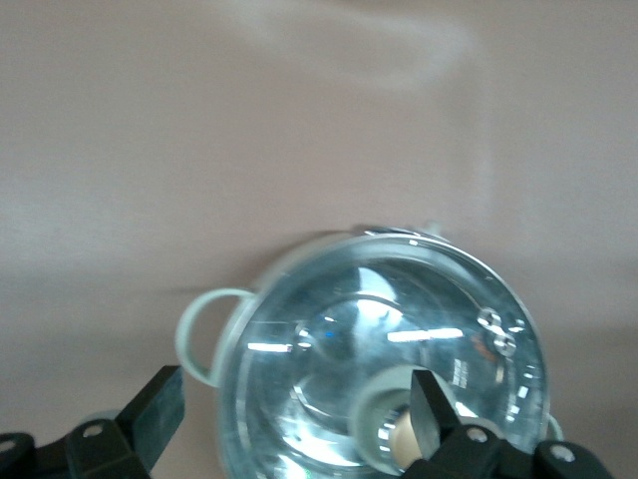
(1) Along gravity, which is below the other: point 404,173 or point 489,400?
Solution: Point 404,173 is lower.
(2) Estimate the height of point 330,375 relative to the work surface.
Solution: It's 82 mm up.
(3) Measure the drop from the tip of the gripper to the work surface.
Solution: The tips are 236 mm up.
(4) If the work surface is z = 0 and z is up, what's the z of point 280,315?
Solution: Its height is 118 mm.
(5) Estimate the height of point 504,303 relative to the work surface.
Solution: Its height is 133 mm.
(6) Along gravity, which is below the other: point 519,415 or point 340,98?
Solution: It's point 340,98.
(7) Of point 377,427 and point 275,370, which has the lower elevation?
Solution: Point 275,370 is lower.
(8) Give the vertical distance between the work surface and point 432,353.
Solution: Its height is 89 mm.
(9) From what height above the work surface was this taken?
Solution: The camera is at 401 mm.
